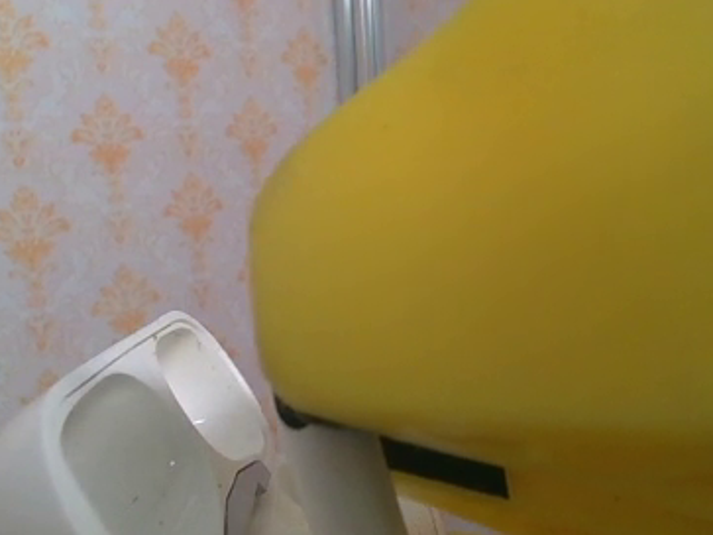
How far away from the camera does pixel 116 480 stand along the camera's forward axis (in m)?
0.059

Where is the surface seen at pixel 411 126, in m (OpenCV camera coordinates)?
(0.003, -0.007, 0.042)

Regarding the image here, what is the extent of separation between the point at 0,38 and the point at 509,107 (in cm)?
51.3

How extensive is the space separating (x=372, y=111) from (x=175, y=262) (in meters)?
0.568

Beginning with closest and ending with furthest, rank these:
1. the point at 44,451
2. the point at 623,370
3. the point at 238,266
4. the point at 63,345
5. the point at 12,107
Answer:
the point at 623,370
the point at 44,451
the point at 12,107
the point at 63,345
the point at 238,266

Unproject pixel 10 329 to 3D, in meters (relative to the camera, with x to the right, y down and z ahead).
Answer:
(-0.223, 0.040, 0.489)

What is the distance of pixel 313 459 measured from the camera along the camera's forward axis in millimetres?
49

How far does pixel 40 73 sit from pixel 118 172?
8.5 centimetres

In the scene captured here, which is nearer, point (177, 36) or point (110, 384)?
point (110, 384)

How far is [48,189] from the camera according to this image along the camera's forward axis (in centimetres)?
50.6

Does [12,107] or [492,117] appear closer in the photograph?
[492,117]

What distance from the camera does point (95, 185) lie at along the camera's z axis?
1.755 feet

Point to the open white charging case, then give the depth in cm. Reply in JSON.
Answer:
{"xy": [124, 504], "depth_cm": 5.8}

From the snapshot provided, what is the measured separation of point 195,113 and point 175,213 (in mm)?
81

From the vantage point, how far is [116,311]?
55.4cm

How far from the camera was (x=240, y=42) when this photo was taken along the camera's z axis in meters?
0.637

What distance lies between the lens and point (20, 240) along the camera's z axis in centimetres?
49.2

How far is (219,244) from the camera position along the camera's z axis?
0.628 meters
